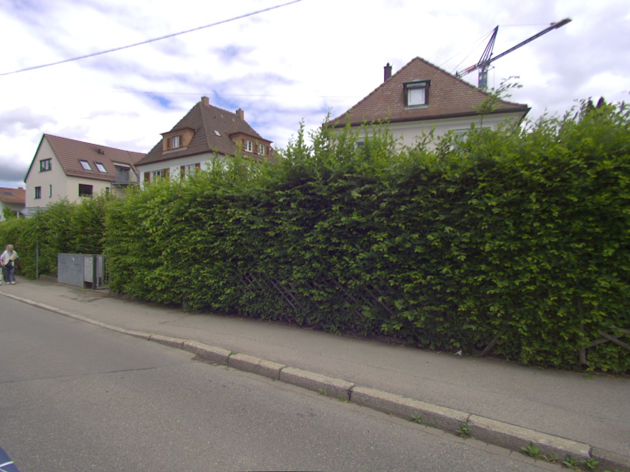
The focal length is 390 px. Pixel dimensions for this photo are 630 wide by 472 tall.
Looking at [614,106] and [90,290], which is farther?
[90,290]

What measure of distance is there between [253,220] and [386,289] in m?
2.81

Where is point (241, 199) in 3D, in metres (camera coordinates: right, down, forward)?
(-1.46, -0.70, 7.68)

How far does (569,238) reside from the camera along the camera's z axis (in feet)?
14.9

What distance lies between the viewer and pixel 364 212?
5907 millimetres

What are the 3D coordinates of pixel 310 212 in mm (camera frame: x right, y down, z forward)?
(-75, -376, 6418)

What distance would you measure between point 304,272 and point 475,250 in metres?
2.57

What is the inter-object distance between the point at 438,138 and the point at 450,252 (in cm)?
155

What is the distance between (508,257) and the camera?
4.87 m

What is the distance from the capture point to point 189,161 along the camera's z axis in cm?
2905

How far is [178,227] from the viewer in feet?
28.8

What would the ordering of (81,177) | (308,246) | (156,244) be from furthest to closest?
(81,177), (156,244), (308,246)

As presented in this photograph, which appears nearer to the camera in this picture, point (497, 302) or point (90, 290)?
point (497, 302)

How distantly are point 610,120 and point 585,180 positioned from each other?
81 cm

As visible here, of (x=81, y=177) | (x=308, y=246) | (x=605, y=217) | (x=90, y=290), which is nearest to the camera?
(x=605, y=217)

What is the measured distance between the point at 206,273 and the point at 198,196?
5.30 feet

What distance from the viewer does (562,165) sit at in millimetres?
4588

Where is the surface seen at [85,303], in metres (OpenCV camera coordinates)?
(-6.35, 1.81, 10.43)

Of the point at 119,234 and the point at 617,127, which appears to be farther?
the point at 119,234

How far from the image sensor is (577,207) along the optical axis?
4.51 meters

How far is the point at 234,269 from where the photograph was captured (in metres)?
7.73

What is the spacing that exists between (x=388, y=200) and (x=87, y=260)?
10772 millimetres

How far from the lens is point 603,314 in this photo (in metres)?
4.22
